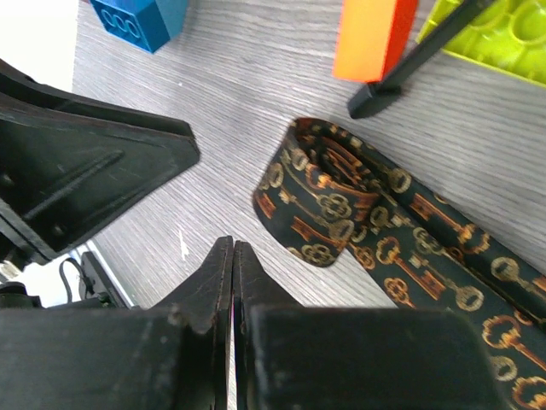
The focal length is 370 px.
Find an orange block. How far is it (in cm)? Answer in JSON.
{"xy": [377, 20], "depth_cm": 14.3}
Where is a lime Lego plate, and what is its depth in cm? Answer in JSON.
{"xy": [531, 38], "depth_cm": 11.4}
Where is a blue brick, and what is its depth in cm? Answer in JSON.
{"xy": [143, 21], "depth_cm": 25.2}
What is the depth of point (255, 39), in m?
0.218
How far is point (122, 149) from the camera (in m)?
0.164
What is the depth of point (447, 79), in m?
0.140
